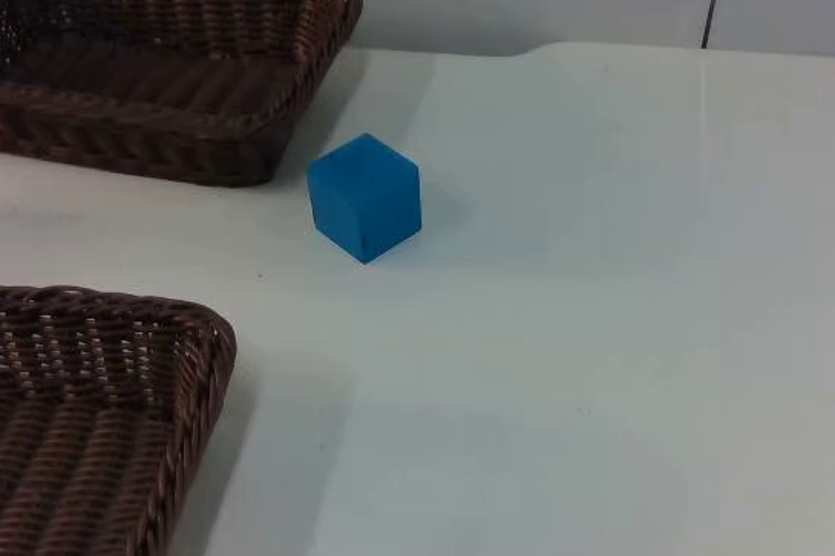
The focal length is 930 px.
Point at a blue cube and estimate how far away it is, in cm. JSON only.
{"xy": [366, 196], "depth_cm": 54.0}
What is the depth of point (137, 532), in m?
0.379
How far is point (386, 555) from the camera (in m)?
0.440
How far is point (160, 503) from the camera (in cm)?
38.9
